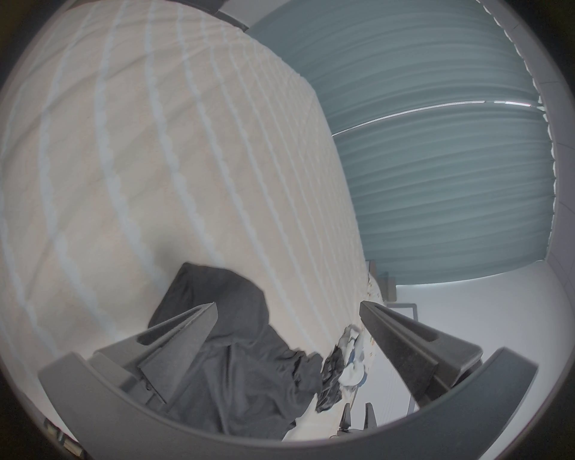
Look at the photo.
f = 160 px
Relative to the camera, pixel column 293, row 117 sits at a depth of 46.8 cm.
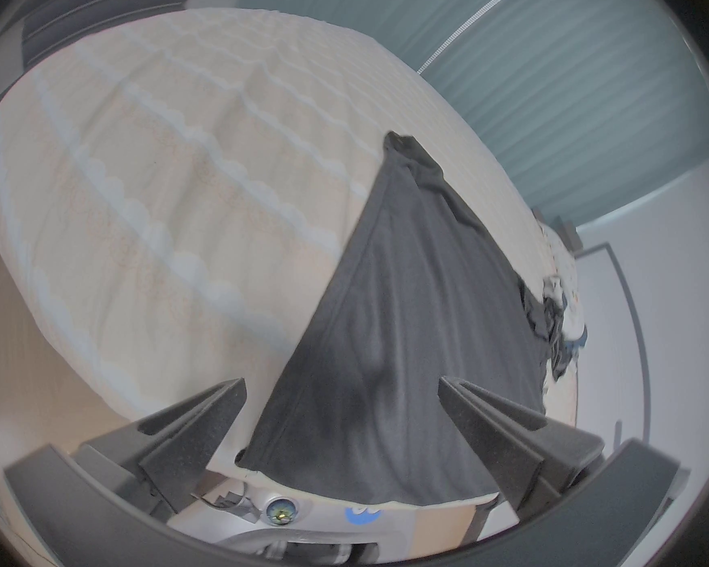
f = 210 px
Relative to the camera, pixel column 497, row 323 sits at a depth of 27.9 cm.
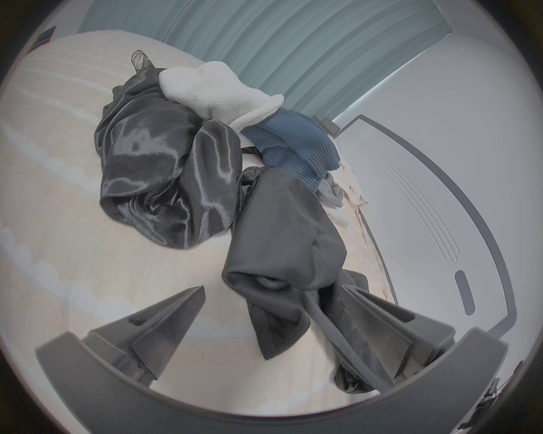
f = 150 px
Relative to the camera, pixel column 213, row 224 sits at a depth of 11.4 cm.
